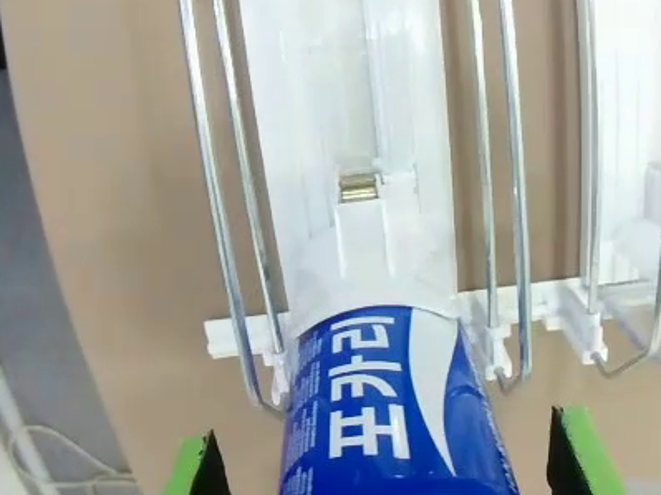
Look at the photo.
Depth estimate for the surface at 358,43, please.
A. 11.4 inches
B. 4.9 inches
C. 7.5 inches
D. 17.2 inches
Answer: C.
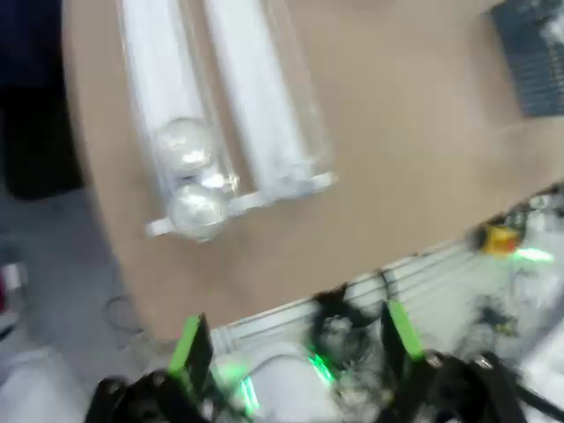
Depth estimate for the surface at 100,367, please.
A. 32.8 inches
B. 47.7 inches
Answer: B.
